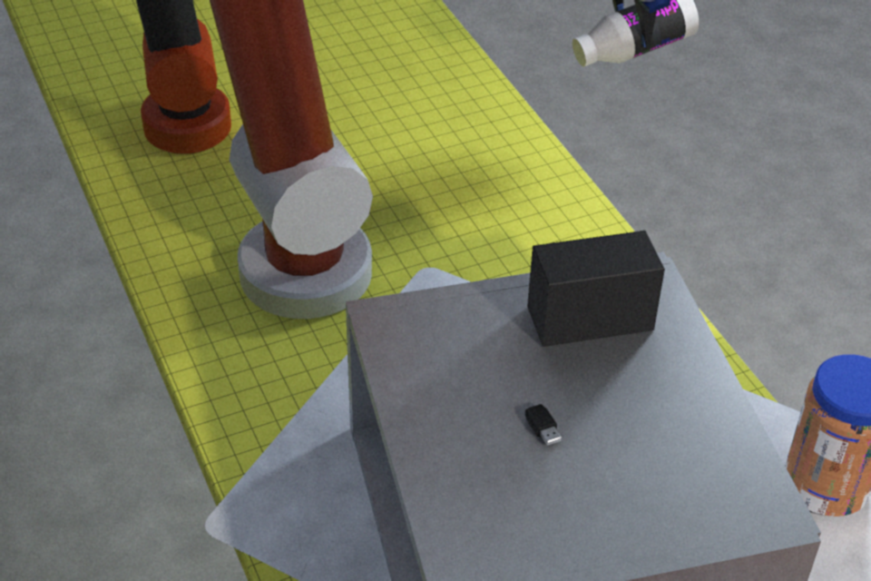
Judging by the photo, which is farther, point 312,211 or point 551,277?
point 312,211

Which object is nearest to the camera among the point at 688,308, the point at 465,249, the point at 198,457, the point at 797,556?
the point at 797,556

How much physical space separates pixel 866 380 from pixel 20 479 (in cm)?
164.1

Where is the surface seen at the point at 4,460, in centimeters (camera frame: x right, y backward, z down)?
(-74.0, -242.4, 29.2)

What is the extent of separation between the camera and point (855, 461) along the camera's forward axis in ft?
3.854

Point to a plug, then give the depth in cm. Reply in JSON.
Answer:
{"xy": [543, 423], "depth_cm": 107.7}

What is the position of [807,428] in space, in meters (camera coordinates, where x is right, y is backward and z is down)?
(0.313, -1.185, 0.116)

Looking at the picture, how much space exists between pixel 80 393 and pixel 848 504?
165.7 cm

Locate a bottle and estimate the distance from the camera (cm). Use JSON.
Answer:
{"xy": [626, 34], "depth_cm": 141.1}

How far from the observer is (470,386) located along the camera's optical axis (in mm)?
1118

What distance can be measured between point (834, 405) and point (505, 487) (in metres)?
0.297

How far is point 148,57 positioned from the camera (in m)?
1.530

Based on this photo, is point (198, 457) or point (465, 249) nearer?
point (198, 457)

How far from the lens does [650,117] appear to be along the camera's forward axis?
317.7 cm

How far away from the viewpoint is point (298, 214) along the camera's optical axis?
4.302 ft

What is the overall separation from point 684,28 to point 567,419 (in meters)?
0.518

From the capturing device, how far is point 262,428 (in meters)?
1.296

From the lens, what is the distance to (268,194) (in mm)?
1303

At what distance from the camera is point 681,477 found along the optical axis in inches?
41.51
